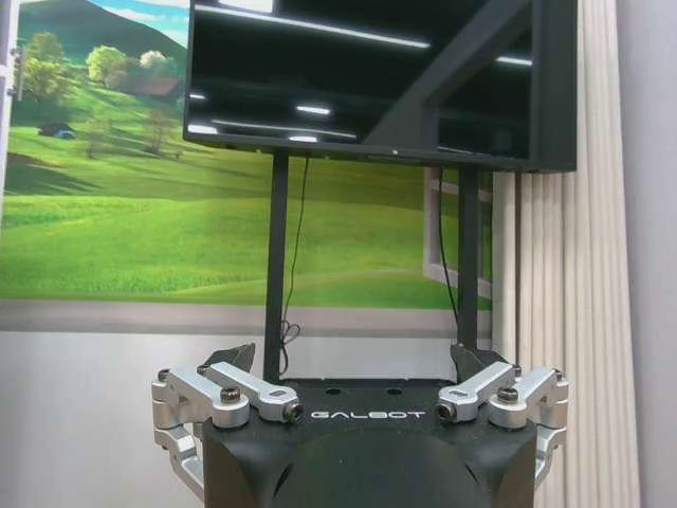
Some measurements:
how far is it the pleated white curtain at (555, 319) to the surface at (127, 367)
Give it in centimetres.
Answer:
Approx. 114.8 cm.
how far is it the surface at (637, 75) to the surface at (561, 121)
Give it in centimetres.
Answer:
Approx. 34.7 cm.
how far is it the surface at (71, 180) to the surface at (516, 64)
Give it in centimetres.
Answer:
Approx. 120.0 cm.
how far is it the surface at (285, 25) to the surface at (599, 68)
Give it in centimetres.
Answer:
Approx. 88.9 cm.
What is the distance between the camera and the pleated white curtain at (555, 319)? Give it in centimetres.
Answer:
Approx. 109.5 cm.
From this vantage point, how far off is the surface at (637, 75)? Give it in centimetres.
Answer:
Approx. 115.5 cm.
